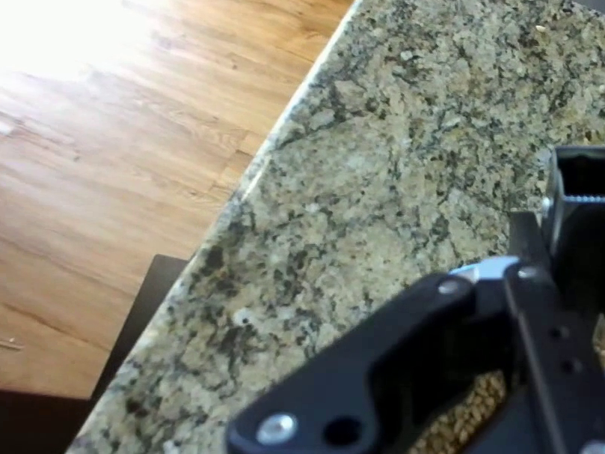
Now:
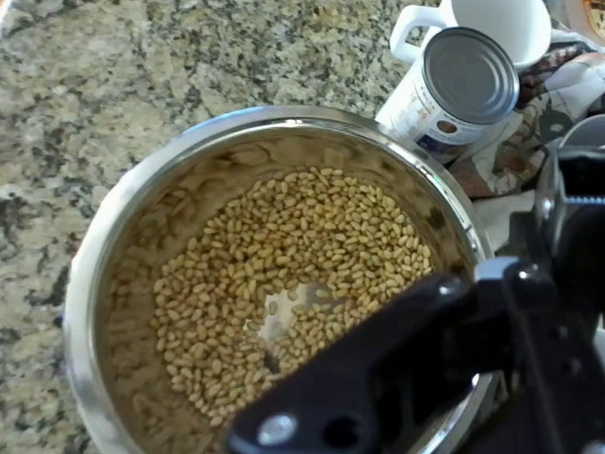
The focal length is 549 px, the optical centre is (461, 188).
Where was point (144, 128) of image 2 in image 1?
[384, 260]
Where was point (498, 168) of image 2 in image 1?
out of view
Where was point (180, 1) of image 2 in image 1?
[444, 118]
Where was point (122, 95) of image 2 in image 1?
[369, 219]
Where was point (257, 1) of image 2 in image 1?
[523, 121]
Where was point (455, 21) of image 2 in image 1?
out of view
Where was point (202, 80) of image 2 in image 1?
[452, 209]
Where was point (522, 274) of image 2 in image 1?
on the gripper
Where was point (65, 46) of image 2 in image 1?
[327, 161]
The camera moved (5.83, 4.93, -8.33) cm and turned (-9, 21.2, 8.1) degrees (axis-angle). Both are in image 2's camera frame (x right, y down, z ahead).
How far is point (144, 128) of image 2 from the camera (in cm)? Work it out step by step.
Match in image 1: (384, 260)
Lens distortion: small
Corrected for the turn = (384, 260) rotated by (9, -21.2, -8.1) degrees = (163, 203)
Shift in y = 203 - 128 = 75 px
Pixels from centre = 203 - 188 = 15 px
Depth = (focal length * move down - pixels from centre * move ahead) / shift = (549 * 4.93 - 15 * (-8.33)) / 75 = (2706.57 - (-124.95)) / 75 = 2831.52 / 75 = 37.8 cm
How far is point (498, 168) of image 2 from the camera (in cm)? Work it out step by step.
Match in image 1: out of view, so can't triangulate
Depth by eye ~ 46.5 cm
